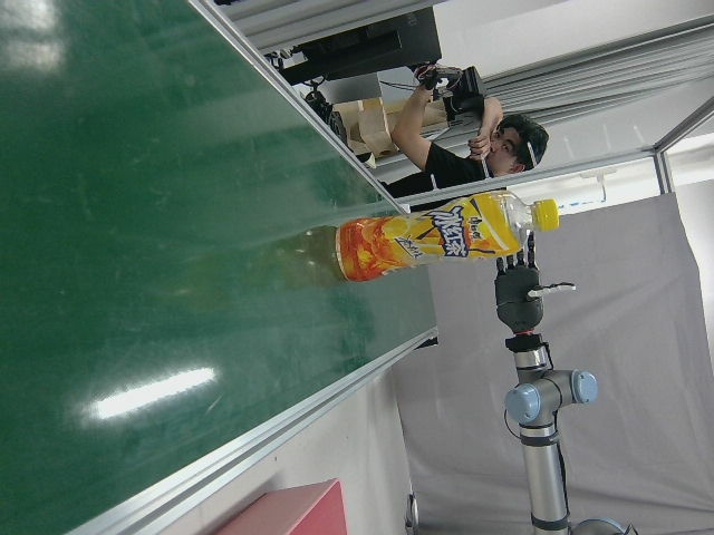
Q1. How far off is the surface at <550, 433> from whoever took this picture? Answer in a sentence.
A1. I'd estimate 1104 mm.

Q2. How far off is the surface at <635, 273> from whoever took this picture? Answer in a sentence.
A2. I'd estimate 1510 mm.

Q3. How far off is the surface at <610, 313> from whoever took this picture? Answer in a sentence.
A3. I'd estimate 1520 mm.

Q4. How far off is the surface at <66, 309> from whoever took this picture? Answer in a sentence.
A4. I'd estimate 174 mm.

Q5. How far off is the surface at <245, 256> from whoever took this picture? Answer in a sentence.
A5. I'd estimate 318 mm.

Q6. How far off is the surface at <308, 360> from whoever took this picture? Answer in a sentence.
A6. I'd estimate 391 mm.

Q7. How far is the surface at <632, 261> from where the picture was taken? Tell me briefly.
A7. Roughly 1515 mm from the viewpoint.

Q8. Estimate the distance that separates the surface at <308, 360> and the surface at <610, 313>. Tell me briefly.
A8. roughly 1375 mm

